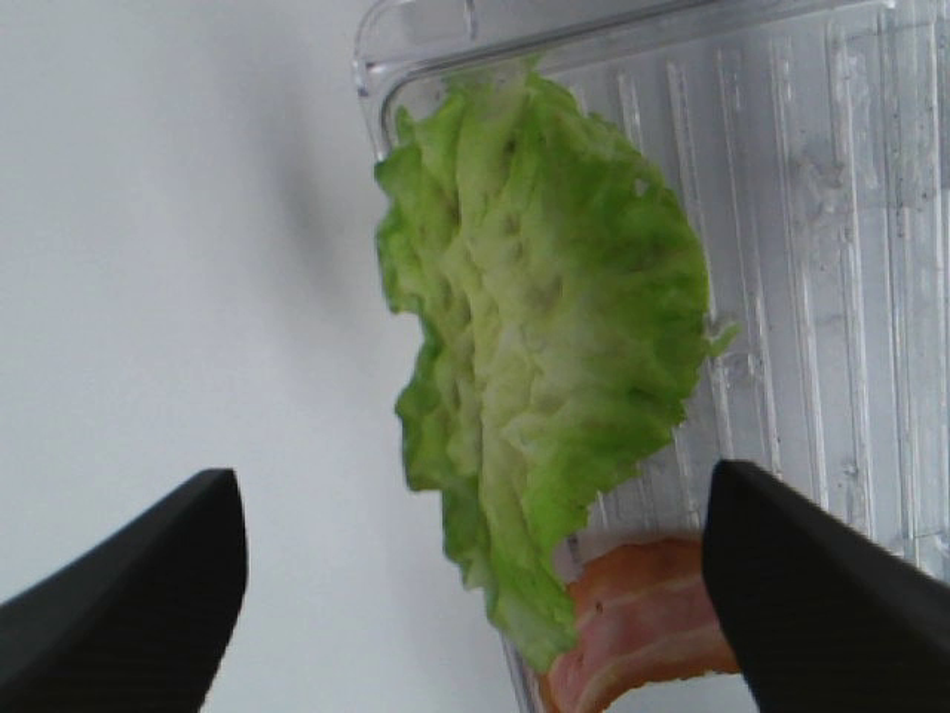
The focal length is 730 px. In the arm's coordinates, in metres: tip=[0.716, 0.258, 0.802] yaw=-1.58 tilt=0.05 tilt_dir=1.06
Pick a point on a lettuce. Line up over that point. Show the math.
Lettuce: at (544, 357)
Going straight down, the gripper lands at: (471, 516)
Error right in the picture ≈ 0.015 m
Error up in the picture ≈ 0.007 m
Picture right, in the arm's axes = (cos(yaw), sin(yaw)) = (cos(-1.58), sin(-1.58)) = (-0.009, -1.000)
Picture up, in the arm's axes = (-sin(yaw), cos(yaw)) = (1.000, -0.009)
Move = error right × picture right + error up × picture up = 0.015 × (-0.009, -1.000) + 0.007 × (1.000, -0.009) = (0.007, -0.015) m
Target = tip + move = (0.716, 0.258) + (0.007, -0.015) = (0.723, 0.243) m
Length of the move = √(0.007² + (-0.015)²) = 0.017 m
Lined up already (within 0.02 m)? 0.017 < 0.02, so yes
